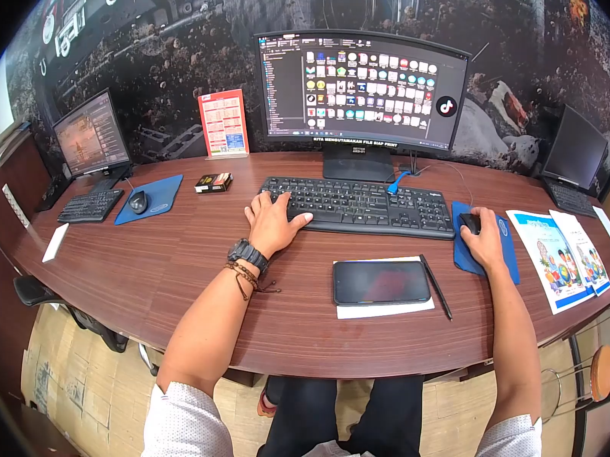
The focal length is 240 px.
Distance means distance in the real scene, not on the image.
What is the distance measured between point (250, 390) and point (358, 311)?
0.86 metres

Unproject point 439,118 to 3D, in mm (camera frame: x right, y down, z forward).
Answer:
(330, -275, 466)

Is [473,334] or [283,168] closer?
[473,334]

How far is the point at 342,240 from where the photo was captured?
0.44m

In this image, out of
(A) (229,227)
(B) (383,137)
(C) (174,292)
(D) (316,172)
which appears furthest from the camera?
(D) (316,172)

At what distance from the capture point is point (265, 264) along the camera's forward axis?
14.02 inches

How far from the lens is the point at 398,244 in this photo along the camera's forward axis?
42.2 cm

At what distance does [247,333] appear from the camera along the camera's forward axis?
326mm

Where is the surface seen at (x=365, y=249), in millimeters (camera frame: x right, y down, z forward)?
(112, 38, 424)

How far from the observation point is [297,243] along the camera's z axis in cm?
44.9

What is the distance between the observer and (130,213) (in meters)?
0.53

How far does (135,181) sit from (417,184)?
35.71 inches

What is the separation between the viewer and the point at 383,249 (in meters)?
0.42

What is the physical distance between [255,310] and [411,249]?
303mm

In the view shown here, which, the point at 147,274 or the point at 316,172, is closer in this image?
the point at 147,274

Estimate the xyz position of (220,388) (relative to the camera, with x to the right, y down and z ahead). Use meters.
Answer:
(-0.399, 0.728, 0.839)

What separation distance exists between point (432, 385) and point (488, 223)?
896 mm

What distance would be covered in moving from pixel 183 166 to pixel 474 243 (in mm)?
839

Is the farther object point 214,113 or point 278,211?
point 214,113

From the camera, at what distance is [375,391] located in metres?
0.49

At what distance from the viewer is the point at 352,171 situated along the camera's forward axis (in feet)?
1.91

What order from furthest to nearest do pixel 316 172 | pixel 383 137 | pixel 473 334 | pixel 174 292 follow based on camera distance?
pixel 316 172, pixel 383 137, pixel 174 292, pixel 473 334

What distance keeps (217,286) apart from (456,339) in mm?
375
